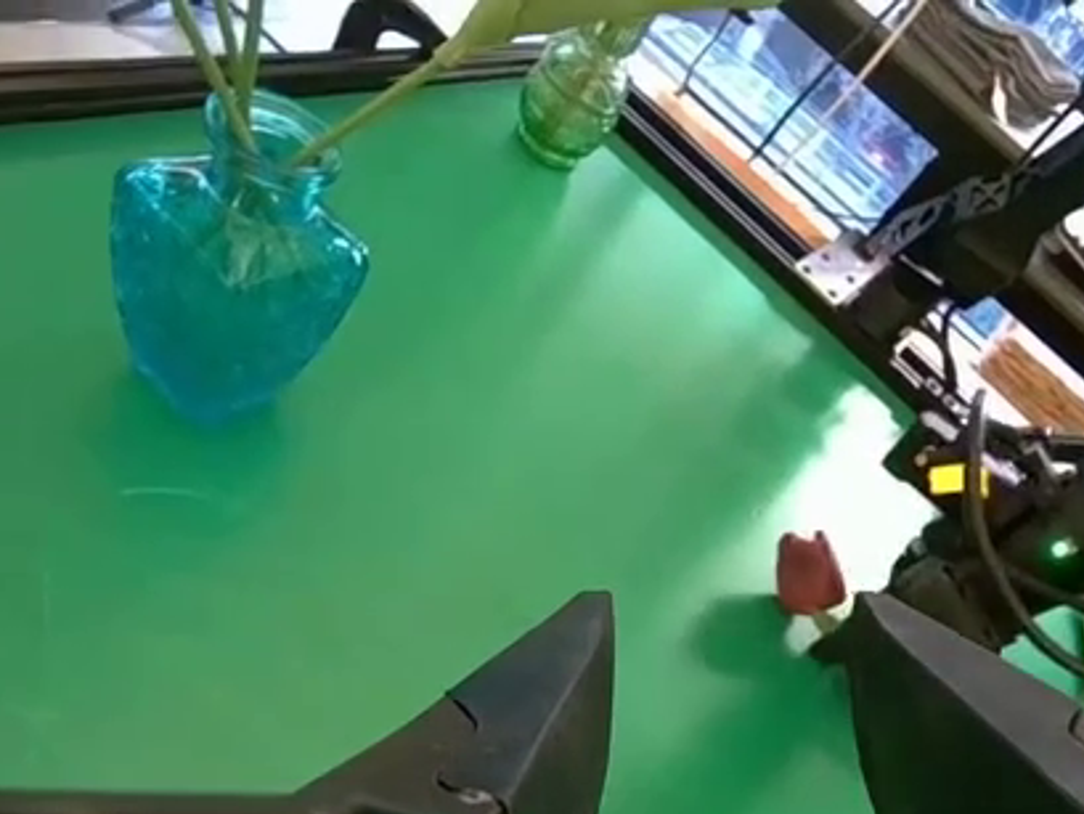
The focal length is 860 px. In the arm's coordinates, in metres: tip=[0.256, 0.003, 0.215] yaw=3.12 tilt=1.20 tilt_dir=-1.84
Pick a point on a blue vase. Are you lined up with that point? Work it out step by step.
Blue vase: pixel (239, 263)
Spot straight below the gripper: below the picture
Error right in the picture: about -0.088 m
Error up in the picture: about 0.205 m
Picture right, in the arm's axes = (cos(yaw), sin(yaw)) = (cos(3.12), sin(3.12)) = (-1.000, 0.022)
Picture up, in the arm's axes = (-sin(yaw), cos(yaw)) = (-0.022, -1.000)
Move = error right * picture right + error up * picture up = -0.088 * (-1.000, 0.022) + 0.205 * (-0.022, -1.000) = (0.083, -0.207) m
New position = tip + move = (0.256, 0.003) + (0.083, -0.207) = (0.339, -0.204) m
Distance to move = sqrt(0.083^2 + (-0.207)^2) = 0.223 m
Lined up (within 0.02 m)? 0.223 >= 0.02, so no
